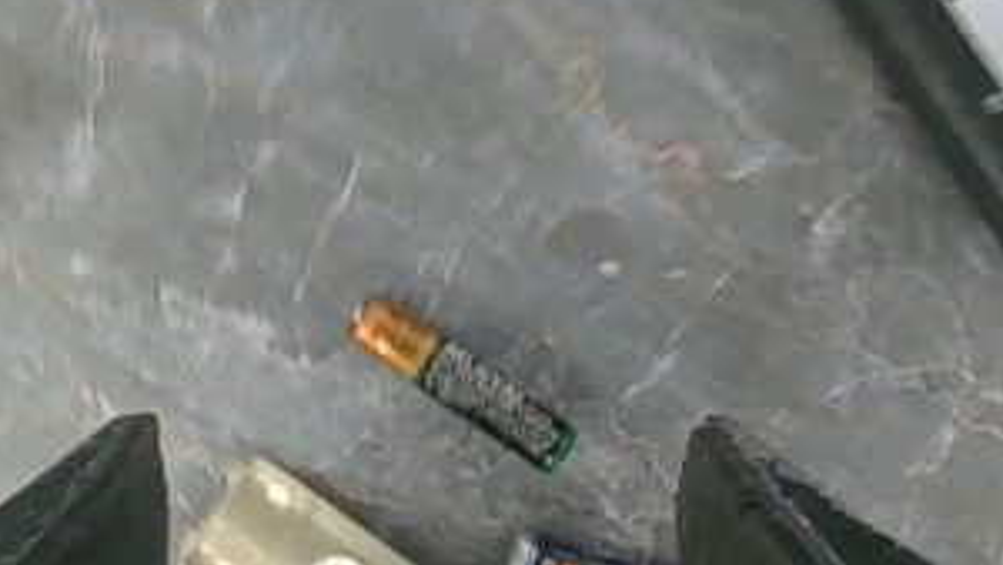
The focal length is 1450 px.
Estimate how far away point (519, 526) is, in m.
0.254
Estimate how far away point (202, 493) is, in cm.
24.7
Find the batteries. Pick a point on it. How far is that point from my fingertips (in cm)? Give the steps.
Where the fingertips would meet: at (421, 442), depth ≈ 15.0 cm
Batteries: at (466, 382), depth ≈ 24.9 cm
Forward = object depth − fingertip depth = 24.9 − 15.0 = 9.9 cm
Right of the fingertips ≈ 0.7 cm
Down from the fingertips ≈ 0.1 cm
Distance = √(forward² + right² + down²) = √(9.9² + 0.7² + 0.1²) = 9.9 cm
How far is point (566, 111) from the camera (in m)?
0.251
